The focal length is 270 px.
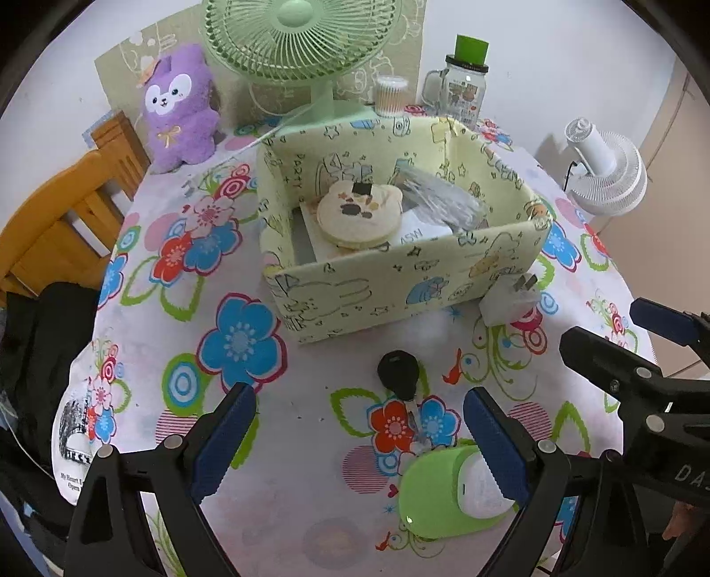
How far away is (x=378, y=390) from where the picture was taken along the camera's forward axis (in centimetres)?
20.3

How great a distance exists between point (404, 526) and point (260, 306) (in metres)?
0.220

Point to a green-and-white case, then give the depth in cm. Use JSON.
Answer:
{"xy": [448, 493], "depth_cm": 15.7}

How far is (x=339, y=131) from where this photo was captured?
0.205m

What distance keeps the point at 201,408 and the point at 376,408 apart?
0.146m

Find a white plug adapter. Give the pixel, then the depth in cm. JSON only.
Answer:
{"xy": [510, 302], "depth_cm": 18.9}

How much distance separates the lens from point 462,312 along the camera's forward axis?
0.762 ft

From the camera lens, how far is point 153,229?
0.285 meters

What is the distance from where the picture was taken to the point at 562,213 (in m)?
0.308

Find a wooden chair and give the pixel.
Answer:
[58, 213]

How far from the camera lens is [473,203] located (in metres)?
0.211

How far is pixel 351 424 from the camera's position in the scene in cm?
19.1

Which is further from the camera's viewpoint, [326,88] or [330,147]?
[326,88]

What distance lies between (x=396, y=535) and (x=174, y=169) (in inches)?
22.91

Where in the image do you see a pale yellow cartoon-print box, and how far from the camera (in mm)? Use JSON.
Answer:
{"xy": [400, 284], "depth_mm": 164}

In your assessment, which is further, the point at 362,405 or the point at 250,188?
the point at 250,188

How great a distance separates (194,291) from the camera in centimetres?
24.1

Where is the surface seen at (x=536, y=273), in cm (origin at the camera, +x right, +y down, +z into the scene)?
(19.9, -4.0, 25.5)

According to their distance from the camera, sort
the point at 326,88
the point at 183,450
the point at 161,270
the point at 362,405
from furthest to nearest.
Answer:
the point at 326,88 > the point at 161,270 > the point at 362,405 > the point at 183,450

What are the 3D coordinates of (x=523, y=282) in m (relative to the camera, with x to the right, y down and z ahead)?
(0.136, -0.022, 0.194)

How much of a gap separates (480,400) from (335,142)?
0.752 feet

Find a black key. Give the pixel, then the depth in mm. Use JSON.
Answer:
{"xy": [400, 373], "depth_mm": 206}

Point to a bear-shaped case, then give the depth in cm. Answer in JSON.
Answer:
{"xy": [360, 213], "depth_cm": 22.6}
